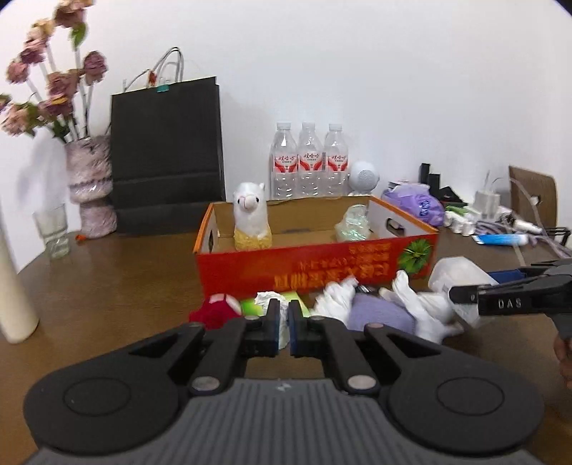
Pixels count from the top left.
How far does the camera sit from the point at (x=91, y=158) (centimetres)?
Approximately 45.1 cm.
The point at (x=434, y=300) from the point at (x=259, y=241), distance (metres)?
That's roughly 0.258 m.
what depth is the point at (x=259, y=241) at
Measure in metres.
The point at (x=259, y=241) sits about 0.402 m away.
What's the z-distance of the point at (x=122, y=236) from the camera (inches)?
Depth: 20.6 in.
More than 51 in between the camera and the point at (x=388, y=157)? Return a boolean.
False
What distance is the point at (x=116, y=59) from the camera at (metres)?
The point at (x=116, y=59) sits about 0.459 m away.
